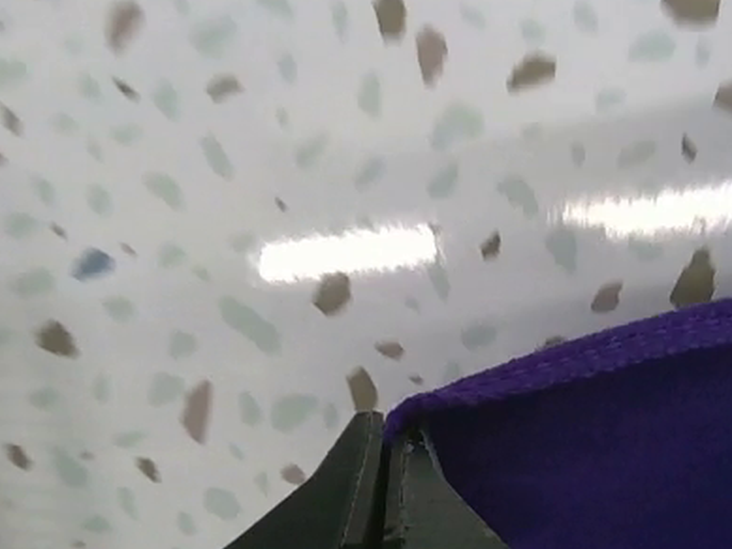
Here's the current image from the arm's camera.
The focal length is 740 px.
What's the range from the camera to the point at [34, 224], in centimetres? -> Estimated at 33.9 centimetres.
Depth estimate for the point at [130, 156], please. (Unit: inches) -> 12.8 inches.
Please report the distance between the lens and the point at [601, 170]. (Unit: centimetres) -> 27.2 centimetres or so.
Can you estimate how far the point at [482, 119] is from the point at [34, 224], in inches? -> About 8.0 inches apart.
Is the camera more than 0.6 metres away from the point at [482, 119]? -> No
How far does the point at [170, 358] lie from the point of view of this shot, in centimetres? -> It's 32.3 centimetres away.
